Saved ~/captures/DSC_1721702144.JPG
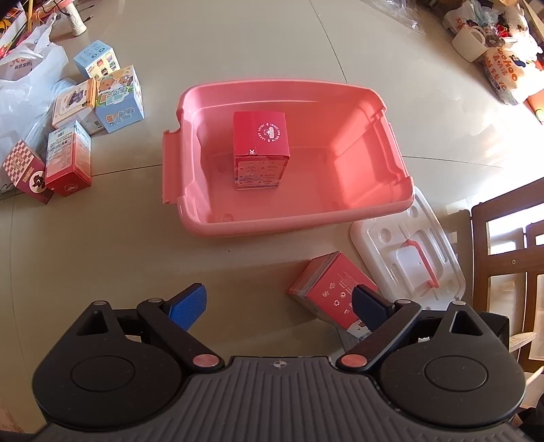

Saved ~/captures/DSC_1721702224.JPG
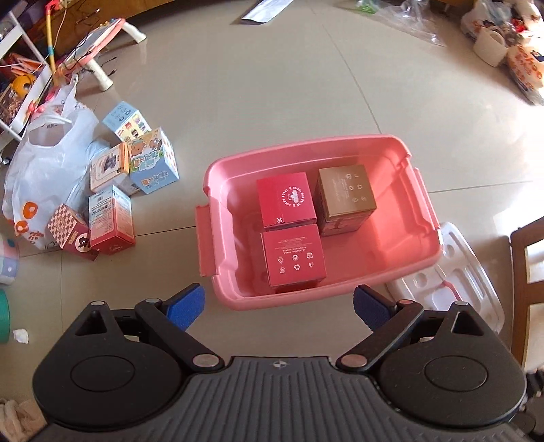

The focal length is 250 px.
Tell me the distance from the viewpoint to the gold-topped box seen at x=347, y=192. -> 332 millimetres.
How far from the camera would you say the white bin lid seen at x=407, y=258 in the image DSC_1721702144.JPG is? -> 420 millimetres.
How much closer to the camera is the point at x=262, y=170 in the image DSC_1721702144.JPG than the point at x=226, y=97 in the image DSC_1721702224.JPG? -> 209 millimetres.
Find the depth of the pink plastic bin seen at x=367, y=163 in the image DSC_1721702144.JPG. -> 356 millimetres.
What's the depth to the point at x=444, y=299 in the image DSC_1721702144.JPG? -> 415 millimetres.
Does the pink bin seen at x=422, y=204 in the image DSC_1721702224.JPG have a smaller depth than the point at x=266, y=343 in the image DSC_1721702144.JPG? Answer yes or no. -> Yes.
